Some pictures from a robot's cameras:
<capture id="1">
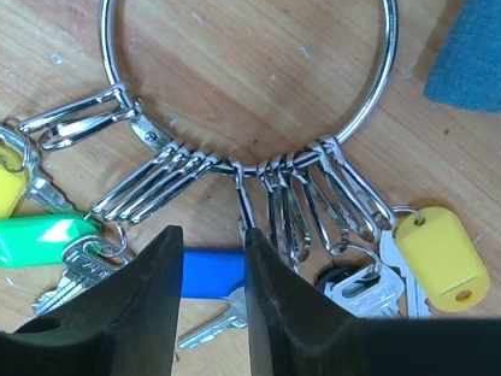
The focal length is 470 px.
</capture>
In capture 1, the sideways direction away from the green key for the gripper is right.
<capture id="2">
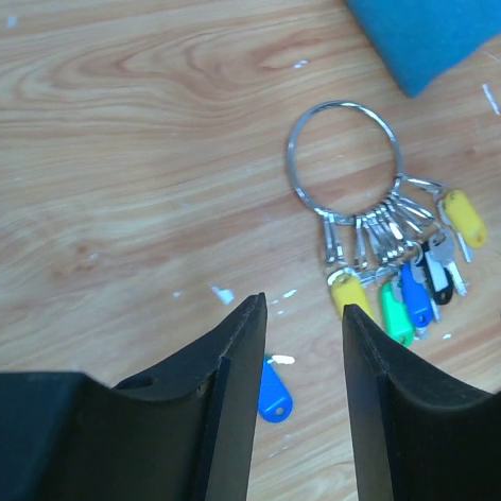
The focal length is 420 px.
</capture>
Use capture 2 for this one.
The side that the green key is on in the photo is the right.
